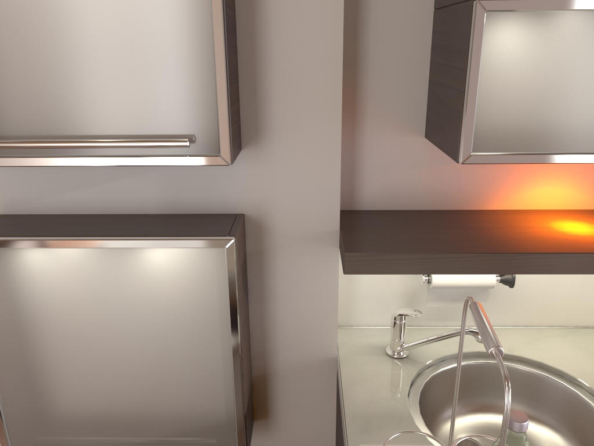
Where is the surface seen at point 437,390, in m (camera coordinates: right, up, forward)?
(0.36, -0.43, 1.31)

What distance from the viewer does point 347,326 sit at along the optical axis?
148cm

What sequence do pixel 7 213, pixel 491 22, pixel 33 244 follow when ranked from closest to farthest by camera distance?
pixel 491 22, pixel 33 244, pixel 7 213

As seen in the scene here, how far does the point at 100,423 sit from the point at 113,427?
0.03 meters

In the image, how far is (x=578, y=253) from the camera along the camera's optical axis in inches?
42.3

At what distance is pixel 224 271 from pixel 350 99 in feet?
1.74

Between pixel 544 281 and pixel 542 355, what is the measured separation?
21cm

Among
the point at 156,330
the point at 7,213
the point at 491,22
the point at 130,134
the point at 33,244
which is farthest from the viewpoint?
the point at 7,213

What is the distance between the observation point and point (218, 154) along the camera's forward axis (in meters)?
1.01

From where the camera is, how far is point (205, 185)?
1196 millimetres

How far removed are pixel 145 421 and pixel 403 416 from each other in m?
0.60

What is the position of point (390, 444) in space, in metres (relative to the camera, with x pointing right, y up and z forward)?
(0.19, -0.45, 1.04)

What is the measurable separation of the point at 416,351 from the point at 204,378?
0.56 m

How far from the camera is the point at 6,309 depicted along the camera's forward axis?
1.13 meters

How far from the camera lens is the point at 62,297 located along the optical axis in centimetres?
112

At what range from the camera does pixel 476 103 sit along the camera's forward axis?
0.97m

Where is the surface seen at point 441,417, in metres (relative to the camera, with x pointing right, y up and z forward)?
(0.37, -0.50, 1.31)

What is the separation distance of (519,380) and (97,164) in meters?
1.14

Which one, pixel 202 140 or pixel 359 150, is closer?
pixel 202 140

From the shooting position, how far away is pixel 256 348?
134 centimetres

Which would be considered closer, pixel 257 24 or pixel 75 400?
pixel 257 24

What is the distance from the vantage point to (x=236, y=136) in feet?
3.54

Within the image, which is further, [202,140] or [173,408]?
[173,408]
